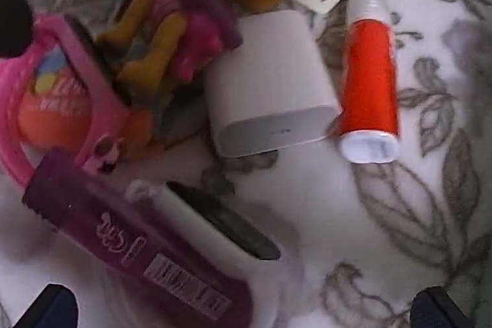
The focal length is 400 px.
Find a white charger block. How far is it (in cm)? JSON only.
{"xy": [267, 91], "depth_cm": 12.2}
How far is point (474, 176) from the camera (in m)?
0.135
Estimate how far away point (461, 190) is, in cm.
13.3
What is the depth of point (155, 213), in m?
0.110
